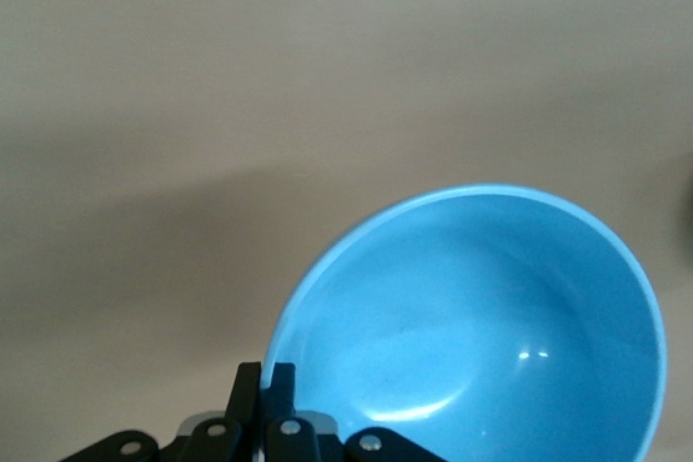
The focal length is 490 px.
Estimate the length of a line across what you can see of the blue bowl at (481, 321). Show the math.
Real span: about 11.6 cm
Edges: (310, 270), (662, 391)
Span in pixels = sqrt((662 - 310)^2 + (391 - 270)^2) = 372 px
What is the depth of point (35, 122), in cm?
29.7
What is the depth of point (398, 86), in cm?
33.5
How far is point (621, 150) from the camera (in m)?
0.387
